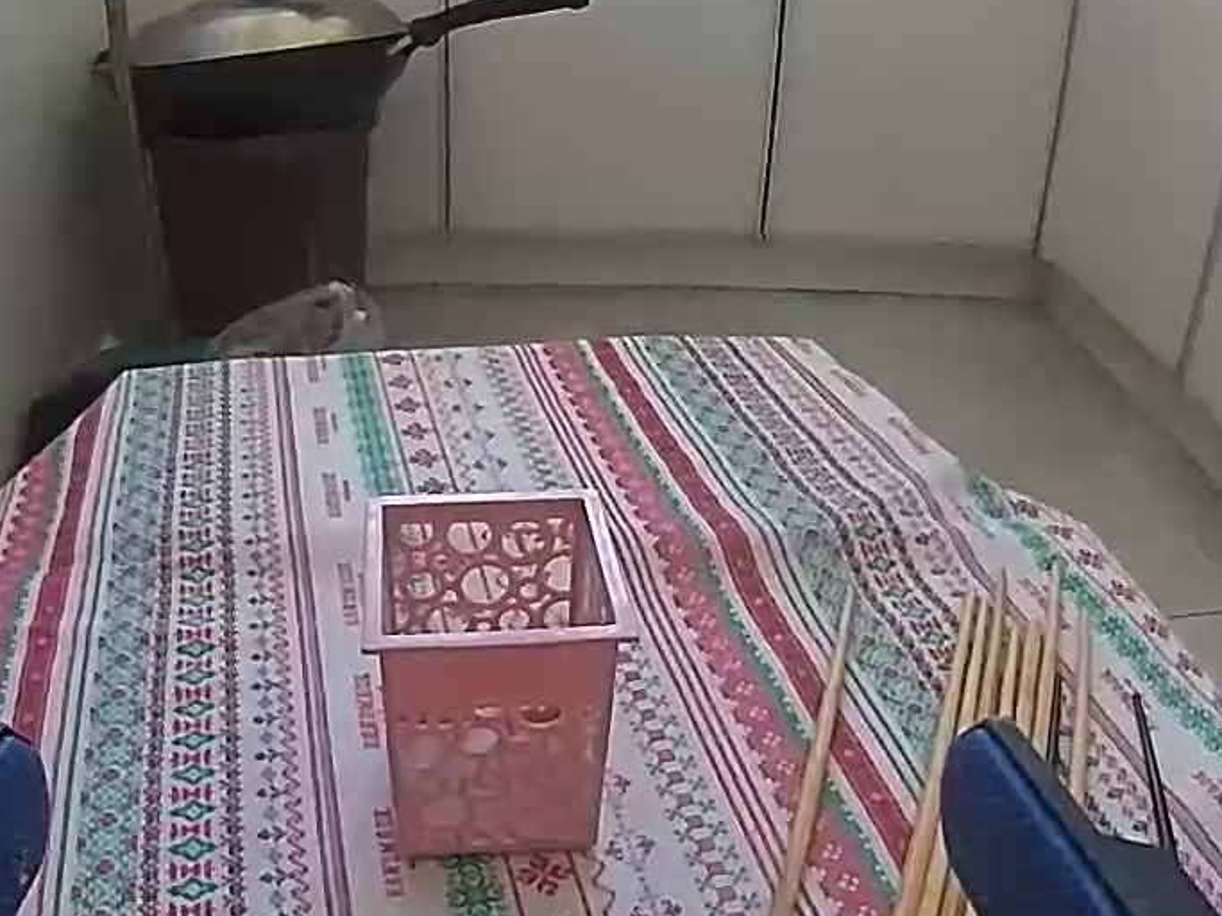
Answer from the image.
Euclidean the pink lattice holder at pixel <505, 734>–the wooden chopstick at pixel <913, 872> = 15.2 centimetres
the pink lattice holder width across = 6.8 centimetres
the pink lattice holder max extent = 12.0 centimetres
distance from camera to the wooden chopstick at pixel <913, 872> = 33.7 centimetres
